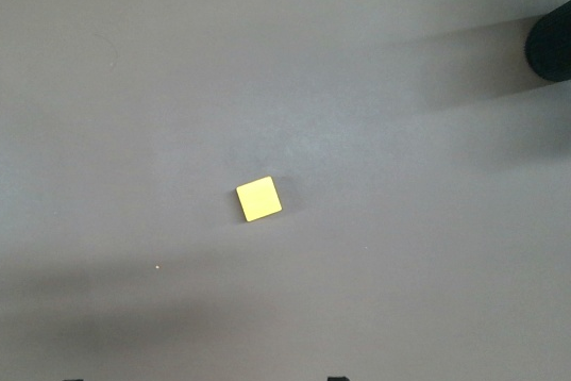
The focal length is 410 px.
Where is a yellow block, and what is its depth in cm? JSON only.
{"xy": [257, 196], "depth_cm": 55.6}
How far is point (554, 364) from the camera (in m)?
0.62
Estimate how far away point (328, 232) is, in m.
0.60
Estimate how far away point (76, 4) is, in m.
0.57
